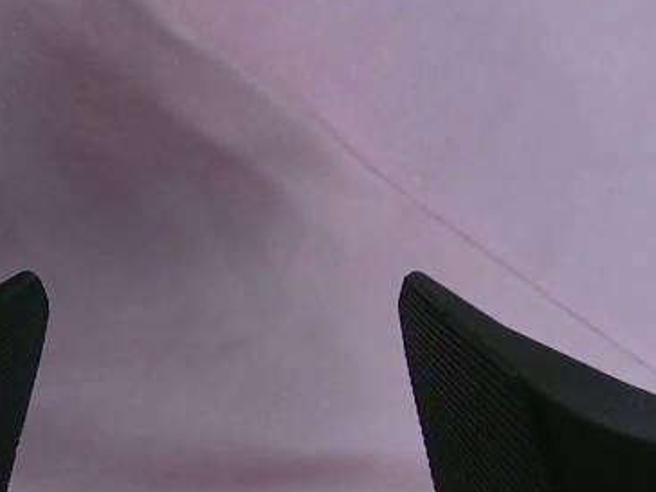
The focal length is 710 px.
distance point [496, 471] to point [206, 460] (cm): 11.3
lens-to-point [339, 433] distance (cm): 21.1
depth to point [314, 118] (cm): 18.1
Distance (point [294, 262], point [592, 276]) (cm): 10.6
point [496, 471] distance from viewpoint (cm): 9.9
point [314, 118] ↔ point [339, 433] distance (cm): 9.3
camera range to point [592, 276] (cm): 23.9
